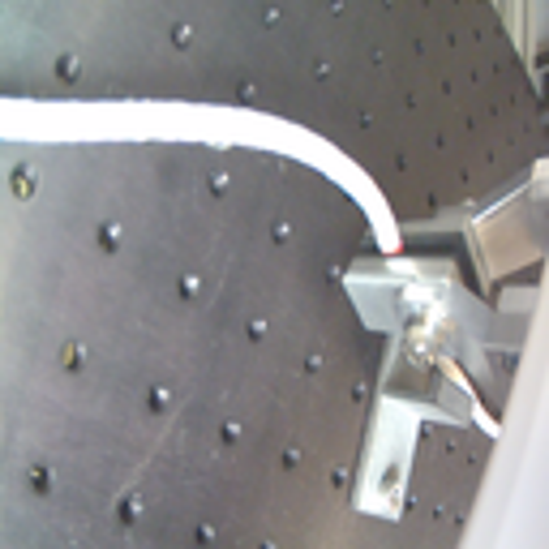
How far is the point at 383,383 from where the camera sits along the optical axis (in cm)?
16.8

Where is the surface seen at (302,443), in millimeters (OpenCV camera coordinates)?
(11, 43, 146)

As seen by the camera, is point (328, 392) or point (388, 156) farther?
point (388, 156)

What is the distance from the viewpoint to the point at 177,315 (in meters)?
0.12

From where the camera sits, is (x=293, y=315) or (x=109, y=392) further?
(x=293, y=315)

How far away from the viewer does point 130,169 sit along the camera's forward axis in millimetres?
114

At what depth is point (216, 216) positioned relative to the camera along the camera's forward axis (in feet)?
0.42

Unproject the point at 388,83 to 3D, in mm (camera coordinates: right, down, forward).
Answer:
(49, -60, 178)

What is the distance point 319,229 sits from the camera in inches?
6.00

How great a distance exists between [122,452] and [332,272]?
8.5cm

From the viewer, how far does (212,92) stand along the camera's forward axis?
0.423 feet

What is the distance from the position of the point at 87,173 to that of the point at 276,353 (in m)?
0.07

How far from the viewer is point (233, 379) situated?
0.13m

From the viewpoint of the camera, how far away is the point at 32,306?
9.8 centimetres

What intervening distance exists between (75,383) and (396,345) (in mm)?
120

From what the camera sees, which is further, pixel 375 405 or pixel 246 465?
pixel 375 405

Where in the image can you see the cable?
(195, 126)

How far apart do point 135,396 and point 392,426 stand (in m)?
0.10
